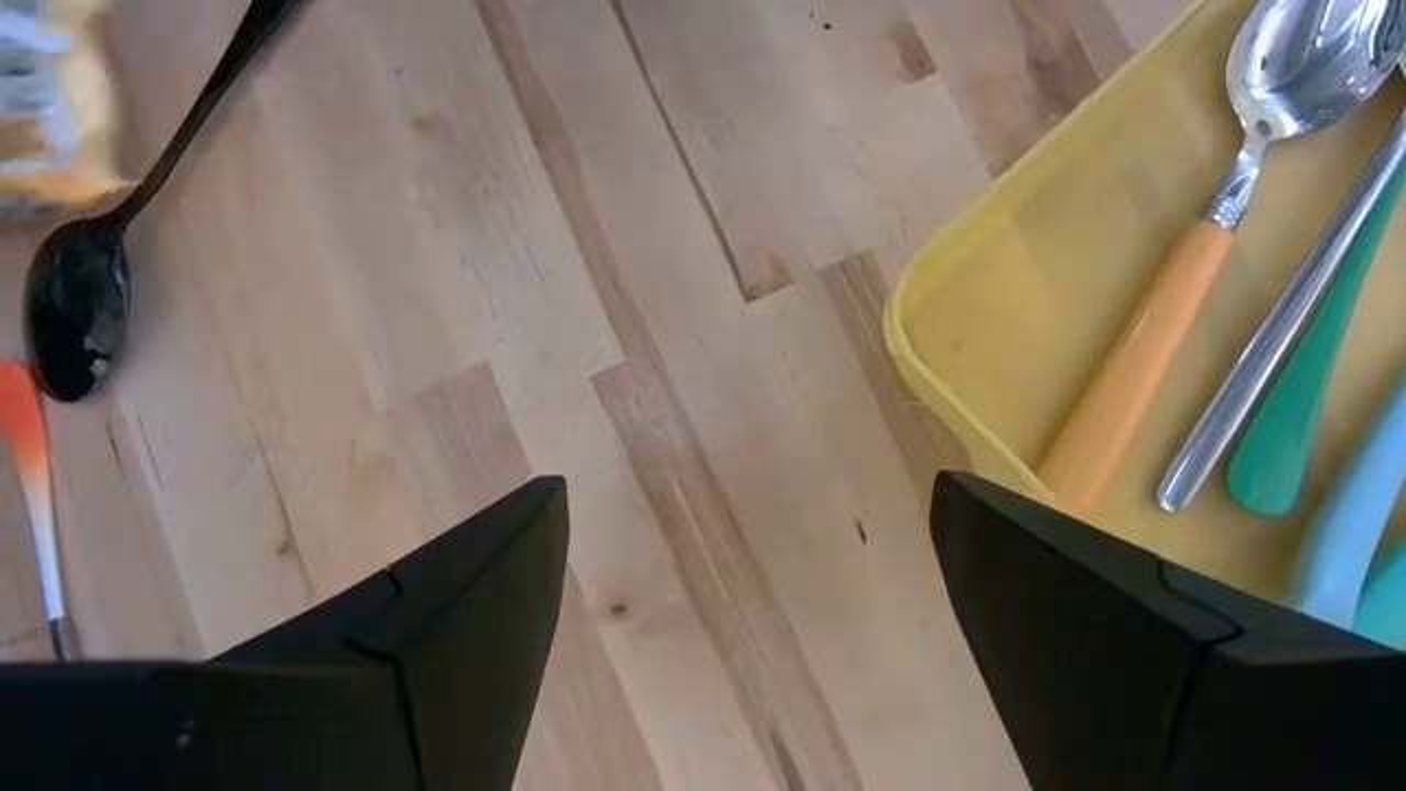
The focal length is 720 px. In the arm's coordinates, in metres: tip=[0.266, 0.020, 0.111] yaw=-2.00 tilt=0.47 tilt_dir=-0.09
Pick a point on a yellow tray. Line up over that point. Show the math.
Yellow tray: pixel (1022, 284)
Where the gripper would land: (796, 479)
Error right in the picture: about 0.071 m
Error up in the picture: about 0.062 m
Picture right, in the arm's axes = (cos(yaw), sin(yaw)) = (cos(-2.00), sin(-2.00)) = (-0.416, -0.909)
Picture up, in the arm's axes = (-sin(yaw), cos(yaw)) = (0.909, -0.416)
Move = error right * picture right + error up * picture up = 0.071 * (-0.416, -0.909) + 0.062 * (0.909, -0.416) = (0.027, -0.090) m
New position = tip + move = (0.266, 0.020) + (0.027, -0.090) = (0.293, -0.070) m
Length of the move = sqrt(0.027^2 + (-0.090)^2) = 0.094 m
Already lined up (within 0.02 m)? 0.094 >= 0.02, so no
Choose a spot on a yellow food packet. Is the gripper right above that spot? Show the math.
Yellow food packet: pixel (56, 84)
Where the gripper would land: (796, 479)
Error right in the picture: about -0.244 m
Error up in the picture: about 0.130 m
Picture right, in the arm's axes = (cos(yaw), sin(yaw)) = (cos(-2.00), sin(-2.00)) = (-0.416, -0.909)
Picture up, in the arm's axes = (-sin(yaw), cos(yaw)) = (0.909, -0.416)
Move = error right * picture right + error up * picture up = -0.244 * (-0.416, -0.909) + 0.130 * (0.909, -0.416) = (0.220, 0.168) m
New position = tip + move = (0.266, 0.020) + (0.220, 0.168) = (0.486, 0.188) m
Length of the move = sqrt(0.220^2 + 0.168^2) = 0.277 m
Lined up (within 0.02 m)? 0.277 >= 0.02, so no
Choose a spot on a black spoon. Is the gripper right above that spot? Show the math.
Black spoon: pixel (75, 284)
Where the gripper would land: (796, 479)
Error right in the picture: about -0.249 m
Error up in the picture: about 0.066 m
Picture right, in the arm's axes = (cos(yaw), sin(yaw)) = (cos(-2.00), sin(-2.00)) = (-0.416, -0.909)
Picture up, in the arm's axes = (-sin(yaw), cos(yaw)) = (0.909, -0.416)
Move = error right * picture right + error up * picture up = -0.249 * (-0.416, -0.909) + 0.066 * (0.909, -0.416) = (0.164, 0.199) m
New position = tip + move = (0.266, 0.020) + (0.164, 0.199) = (0.430, 0.219) m
Length of the move = sqrt(0.164^2 + 0.199^2) = 0.258 m
Lined up (within 0.02 m)? 0.258 >= 0.02, so no
